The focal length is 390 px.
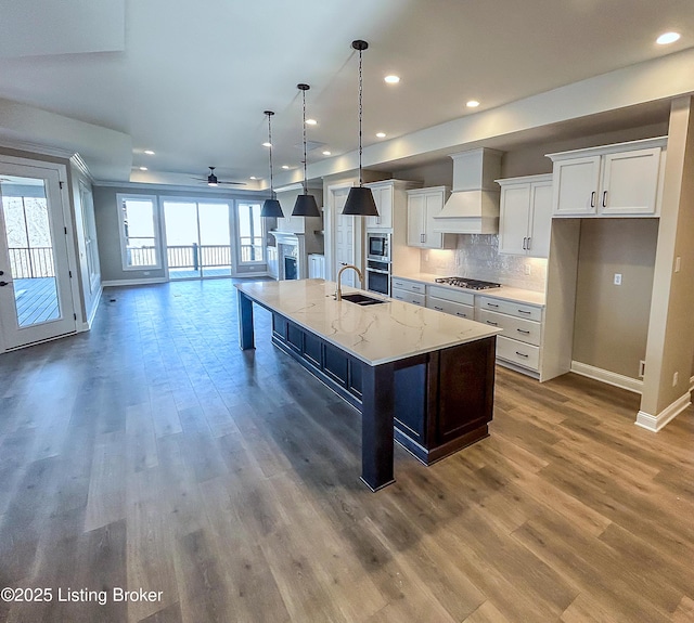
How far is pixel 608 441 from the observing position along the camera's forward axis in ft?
9.87

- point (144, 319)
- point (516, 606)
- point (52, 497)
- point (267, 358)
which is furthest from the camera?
point (144, 319)

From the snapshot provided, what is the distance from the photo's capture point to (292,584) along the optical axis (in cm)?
181

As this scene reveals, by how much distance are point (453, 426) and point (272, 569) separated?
152cm

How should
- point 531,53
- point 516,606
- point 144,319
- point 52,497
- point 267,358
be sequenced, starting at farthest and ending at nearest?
point 144,319
point 267,358
point 531,53
point 52,497
point 516,606

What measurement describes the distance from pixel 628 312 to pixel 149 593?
4.47 m

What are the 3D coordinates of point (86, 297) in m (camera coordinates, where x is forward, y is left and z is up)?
(6.51, 4.30, 0.23)

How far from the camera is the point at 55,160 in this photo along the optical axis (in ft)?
17.8

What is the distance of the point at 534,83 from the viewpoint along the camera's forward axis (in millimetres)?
3418

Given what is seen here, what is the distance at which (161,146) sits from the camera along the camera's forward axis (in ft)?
21.2

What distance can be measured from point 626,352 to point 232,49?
4.48 m

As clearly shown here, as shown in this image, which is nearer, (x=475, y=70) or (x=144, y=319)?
(x=475, y=70)

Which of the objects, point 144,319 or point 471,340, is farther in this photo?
point 144,319

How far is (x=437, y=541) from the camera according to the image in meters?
2.06

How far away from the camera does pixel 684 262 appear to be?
3.14 metres

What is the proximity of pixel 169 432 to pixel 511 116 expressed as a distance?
14.1ft

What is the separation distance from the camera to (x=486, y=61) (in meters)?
3.00

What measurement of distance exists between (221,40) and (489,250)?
388 cm

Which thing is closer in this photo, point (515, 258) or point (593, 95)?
point (593, 95)

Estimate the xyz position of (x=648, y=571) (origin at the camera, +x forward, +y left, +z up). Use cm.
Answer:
(188, -144, -124)

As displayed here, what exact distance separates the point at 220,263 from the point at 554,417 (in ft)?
36.6

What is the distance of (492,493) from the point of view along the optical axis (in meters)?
2.44

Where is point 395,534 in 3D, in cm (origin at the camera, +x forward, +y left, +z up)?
(211, -26, -119)
